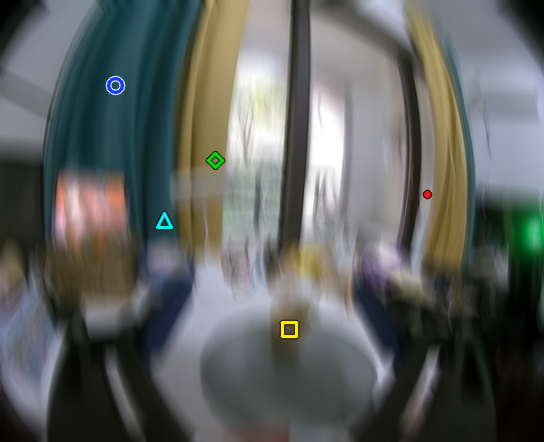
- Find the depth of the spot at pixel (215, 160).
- 55.9 cm.
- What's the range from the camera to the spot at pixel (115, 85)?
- 38.7 cm.
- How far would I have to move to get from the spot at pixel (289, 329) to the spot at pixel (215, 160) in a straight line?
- 46.8 cm.
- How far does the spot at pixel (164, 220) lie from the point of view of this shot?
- 56.0 cm.
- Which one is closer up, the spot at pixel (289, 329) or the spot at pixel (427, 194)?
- The spot at pixel (289, 329).
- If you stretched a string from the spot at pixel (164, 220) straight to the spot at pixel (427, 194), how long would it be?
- 160.9 cm.
